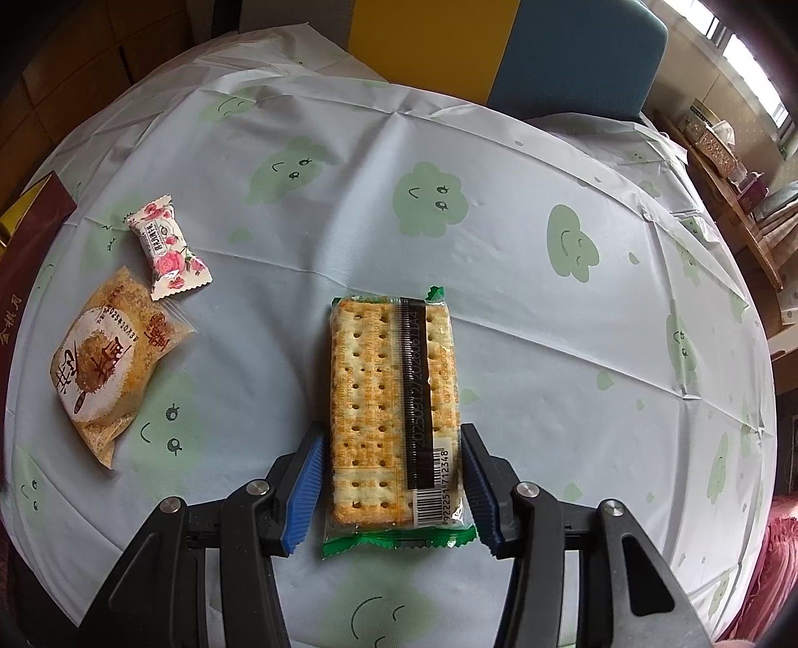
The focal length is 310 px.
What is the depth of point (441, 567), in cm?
10.4
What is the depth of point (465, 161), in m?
0.184
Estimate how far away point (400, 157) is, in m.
0.177
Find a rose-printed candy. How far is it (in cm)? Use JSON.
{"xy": [167, 248], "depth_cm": 12.3}
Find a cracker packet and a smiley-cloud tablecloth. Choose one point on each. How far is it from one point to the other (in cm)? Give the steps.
Cracker packet: pixel (390, 407), depth ≈ 10.8 cm
Smiley-cloud tablecloth: pixel (498, 298), depth ≈ 15.0 cm
Gap in the image plane ≈ 7.2 cm
Depth gap = 15.0 - 10.8 = 4.2 cm
Total distance = √(gap in the image plane² + depth gap²) = √(7.2² + 4.2²) = 8.3 cm
